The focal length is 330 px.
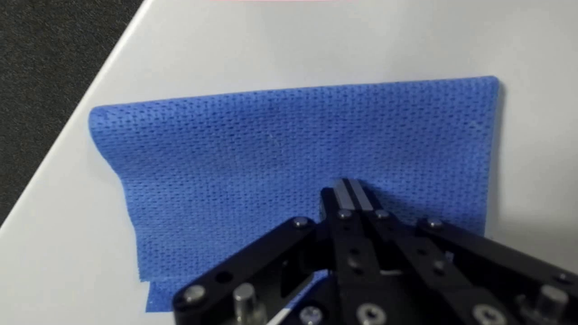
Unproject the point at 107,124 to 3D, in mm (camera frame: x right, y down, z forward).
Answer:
(-88, -20, 161)

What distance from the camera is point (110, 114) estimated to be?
16.1 cm

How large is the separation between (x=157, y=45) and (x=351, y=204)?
11.7 centimetres

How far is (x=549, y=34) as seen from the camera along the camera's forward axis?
0.495 feet

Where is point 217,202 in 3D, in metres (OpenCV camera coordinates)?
(-0.039, 0.021, 0.181)

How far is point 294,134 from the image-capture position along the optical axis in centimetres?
16.3

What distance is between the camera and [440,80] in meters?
0.156

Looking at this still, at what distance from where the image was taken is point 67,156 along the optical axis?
0.595 feet

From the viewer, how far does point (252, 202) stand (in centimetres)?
18.0

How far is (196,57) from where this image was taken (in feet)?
0.524

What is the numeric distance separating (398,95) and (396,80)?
0.037 ft

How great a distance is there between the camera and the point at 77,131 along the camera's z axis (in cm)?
17.5

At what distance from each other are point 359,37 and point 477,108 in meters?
0.065

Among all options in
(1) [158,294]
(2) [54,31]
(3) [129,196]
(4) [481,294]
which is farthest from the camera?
(2) [54,31]

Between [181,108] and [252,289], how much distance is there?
0.102m

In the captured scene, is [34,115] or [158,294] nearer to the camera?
[158,294]

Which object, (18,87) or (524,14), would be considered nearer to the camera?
(524,14)
